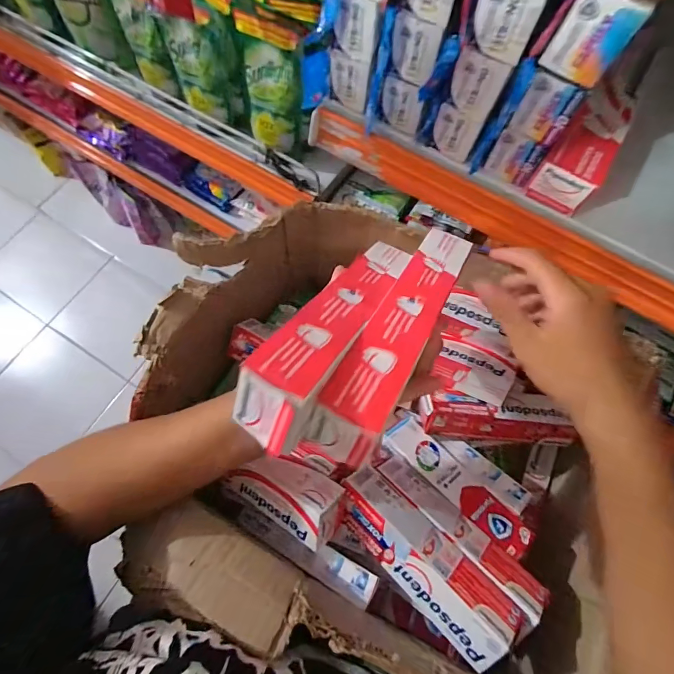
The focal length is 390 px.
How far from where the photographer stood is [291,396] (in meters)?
0.18

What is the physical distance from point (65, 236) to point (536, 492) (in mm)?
1679

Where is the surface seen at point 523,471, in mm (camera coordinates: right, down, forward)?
(226, 162, 473)

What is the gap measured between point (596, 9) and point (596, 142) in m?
0.11

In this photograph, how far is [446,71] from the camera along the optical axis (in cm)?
28.1

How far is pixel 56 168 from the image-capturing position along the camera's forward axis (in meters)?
1.16

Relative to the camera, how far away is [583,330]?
256mm

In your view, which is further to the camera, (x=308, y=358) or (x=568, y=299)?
(x=568, y=299)

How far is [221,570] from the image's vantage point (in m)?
0.30

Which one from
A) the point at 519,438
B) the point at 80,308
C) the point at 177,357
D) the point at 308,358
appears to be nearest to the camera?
the point at 308,358

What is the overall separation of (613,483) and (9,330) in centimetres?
174.1

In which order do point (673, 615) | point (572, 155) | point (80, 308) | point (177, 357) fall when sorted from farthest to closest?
point (80, 308) → point (177, 357) → point (572, 155) → point (673, 615)

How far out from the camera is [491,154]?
32.8 cm

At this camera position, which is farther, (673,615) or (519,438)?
(519,438)

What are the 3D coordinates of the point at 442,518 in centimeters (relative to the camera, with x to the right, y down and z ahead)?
(9.6, 16.4, 35.3)

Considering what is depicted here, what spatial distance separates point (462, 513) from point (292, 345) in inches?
10.39

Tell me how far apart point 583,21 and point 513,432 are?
0.35 meters

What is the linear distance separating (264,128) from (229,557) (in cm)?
46.6

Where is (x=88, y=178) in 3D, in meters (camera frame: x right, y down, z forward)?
(-0.607, -0.386, 0.948)

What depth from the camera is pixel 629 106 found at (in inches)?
12.45

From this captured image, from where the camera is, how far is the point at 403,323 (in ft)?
0.81

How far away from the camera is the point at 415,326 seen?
246 millimetres
